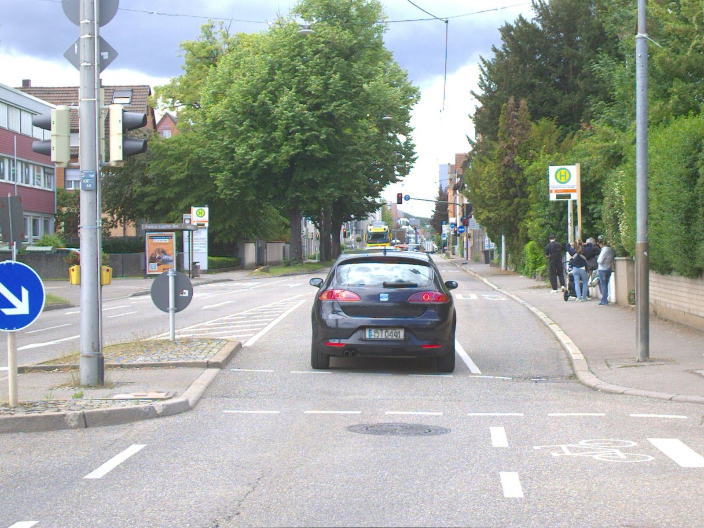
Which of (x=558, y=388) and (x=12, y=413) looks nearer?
(x=12, y=413)

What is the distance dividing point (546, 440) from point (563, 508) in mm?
3179

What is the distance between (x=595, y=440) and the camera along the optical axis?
1191 cm

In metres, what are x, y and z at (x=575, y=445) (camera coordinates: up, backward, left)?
(-1.39, -11.61, -1.72)

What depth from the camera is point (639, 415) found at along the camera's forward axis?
13.7 meters

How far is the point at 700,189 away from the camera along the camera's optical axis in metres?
22.6

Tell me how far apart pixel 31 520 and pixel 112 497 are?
82cm

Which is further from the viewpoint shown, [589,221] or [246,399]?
[589,221]

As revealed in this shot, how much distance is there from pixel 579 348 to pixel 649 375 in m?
4.63

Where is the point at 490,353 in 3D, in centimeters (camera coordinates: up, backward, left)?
(-126, -2145, -197)

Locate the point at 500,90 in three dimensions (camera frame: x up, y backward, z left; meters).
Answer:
(8.49, -74.27, -7.35)

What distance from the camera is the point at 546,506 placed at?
897cm

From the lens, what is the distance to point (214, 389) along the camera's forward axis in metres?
15.3

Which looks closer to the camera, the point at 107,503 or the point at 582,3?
the point at 107,503

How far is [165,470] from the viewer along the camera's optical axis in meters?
10.2

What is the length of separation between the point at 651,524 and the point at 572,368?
1090 cm

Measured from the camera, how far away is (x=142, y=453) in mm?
11082

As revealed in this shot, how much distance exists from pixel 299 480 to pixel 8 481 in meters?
1.90

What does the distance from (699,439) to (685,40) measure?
22029 mm

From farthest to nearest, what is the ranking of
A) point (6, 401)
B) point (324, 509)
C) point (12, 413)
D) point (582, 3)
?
point (582, 3)
point (6, 401)
point (12, 413)
point (324, 509)

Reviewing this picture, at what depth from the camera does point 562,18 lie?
74.7 metres

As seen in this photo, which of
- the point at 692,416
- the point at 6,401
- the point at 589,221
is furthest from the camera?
the point at 589,221

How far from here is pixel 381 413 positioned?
13669mm
